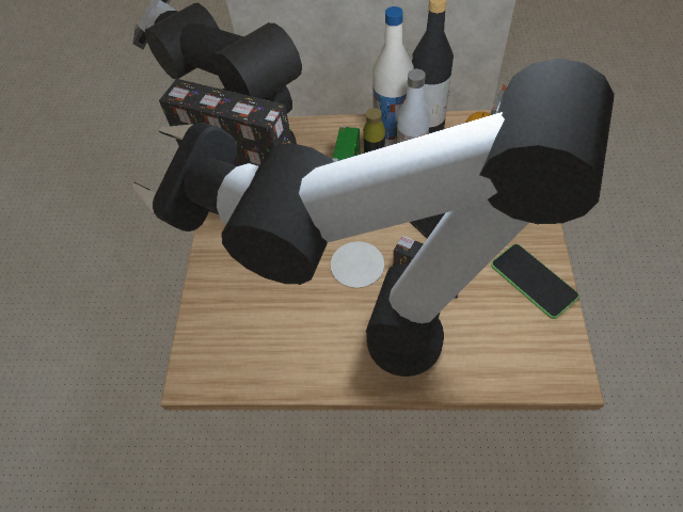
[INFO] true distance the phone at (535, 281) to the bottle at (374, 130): 403 mm
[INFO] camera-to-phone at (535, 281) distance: 969 mm
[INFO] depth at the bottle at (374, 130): 1051 mm
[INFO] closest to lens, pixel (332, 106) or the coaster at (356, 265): the coaster at (356, 265)
